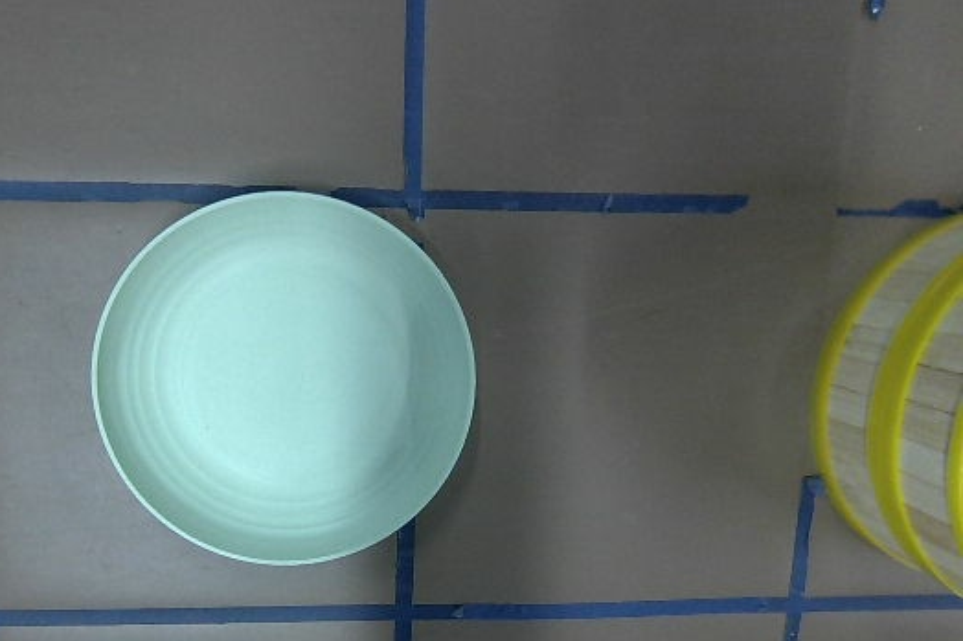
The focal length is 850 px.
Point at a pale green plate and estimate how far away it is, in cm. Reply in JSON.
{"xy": [287, 381], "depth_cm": 47.2}
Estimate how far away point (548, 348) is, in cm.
48.3
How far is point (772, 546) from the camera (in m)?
0.518
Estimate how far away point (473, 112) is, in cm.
45.5
